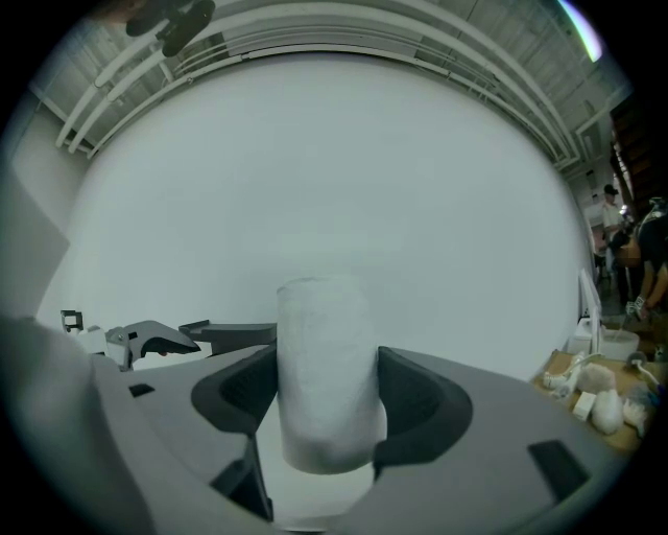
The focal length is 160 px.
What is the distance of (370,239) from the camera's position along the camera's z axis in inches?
12.97

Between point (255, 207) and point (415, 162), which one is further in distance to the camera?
point (415, 162)

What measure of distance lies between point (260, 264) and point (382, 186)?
0.337 meters

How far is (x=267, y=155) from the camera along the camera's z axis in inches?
13.81

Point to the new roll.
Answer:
(324,367)

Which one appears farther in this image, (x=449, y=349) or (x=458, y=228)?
(x=458, y=228)

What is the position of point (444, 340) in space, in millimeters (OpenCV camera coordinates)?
(261, 168, 307)

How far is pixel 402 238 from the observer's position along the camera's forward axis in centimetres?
33.6

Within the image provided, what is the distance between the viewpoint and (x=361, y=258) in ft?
1.055

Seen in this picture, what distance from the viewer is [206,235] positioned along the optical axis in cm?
30.7

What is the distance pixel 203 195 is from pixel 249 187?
0.461 feet

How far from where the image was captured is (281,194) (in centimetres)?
33.3

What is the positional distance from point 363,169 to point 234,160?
0.356 meters

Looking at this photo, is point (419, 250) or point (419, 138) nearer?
point (419, 250)

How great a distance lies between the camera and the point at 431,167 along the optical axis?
381 mm

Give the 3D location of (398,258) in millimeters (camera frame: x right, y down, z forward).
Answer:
(141, -22, 328)

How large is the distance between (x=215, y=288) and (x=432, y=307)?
48.0 centimetres

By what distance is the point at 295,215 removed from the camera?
1.071ft
